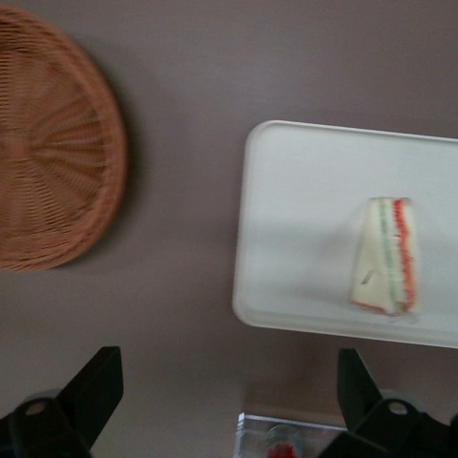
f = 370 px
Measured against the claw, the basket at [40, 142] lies left.
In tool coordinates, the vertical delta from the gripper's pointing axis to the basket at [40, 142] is 5 inches up.
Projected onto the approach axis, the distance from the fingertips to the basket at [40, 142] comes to 12 inches.
